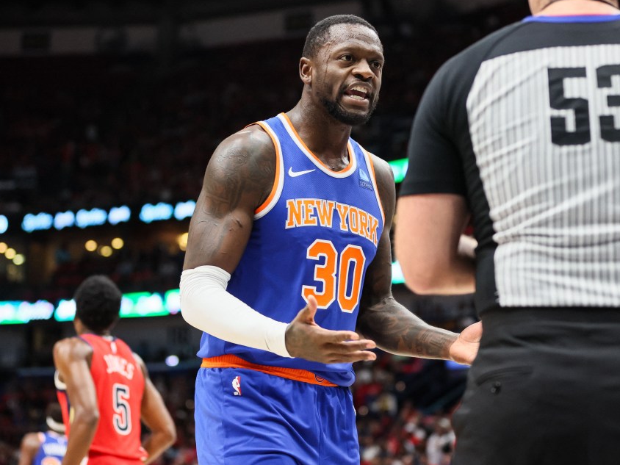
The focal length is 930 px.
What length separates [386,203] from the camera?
4.07m

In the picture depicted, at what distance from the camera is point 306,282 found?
354 cm

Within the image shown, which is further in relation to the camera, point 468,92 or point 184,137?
point 184,137

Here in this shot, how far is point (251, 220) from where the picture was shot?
348 centimetres

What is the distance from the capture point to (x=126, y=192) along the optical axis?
1113 inches

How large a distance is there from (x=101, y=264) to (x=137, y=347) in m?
3.14

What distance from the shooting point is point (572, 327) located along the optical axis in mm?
1881

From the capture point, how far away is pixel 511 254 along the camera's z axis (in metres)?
1.98

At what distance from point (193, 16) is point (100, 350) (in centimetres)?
2755

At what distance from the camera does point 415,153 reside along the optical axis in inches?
84.6

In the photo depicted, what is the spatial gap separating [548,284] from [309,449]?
5.41 ft

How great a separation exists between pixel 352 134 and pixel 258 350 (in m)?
22.2

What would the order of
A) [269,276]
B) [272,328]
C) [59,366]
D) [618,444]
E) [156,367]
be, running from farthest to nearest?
[156,367]
[59,366]
[269,276]
[272,328]
[618,444]

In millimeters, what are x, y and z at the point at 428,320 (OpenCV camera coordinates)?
(2602, 1933, 20362)

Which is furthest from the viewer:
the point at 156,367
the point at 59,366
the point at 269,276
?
the point at 156,367

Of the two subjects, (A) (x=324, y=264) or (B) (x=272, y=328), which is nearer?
(B) (x=272, y=328)

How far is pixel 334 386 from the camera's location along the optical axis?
141 inches

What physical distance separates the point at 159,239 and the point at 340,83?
1059 inches

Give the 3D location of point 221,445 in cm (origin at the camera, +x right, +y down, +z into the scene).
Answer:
(-32, 76, 333)

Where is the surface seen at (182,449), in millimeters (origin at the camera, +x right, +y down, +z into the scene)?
(-2700, 4592, 19726)

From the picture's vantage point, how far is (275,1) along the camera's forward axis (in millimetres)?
30546

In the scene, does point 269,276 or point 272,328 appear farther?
point 269,276

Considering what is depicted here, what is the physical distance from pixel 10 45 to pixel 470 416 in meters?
34.0
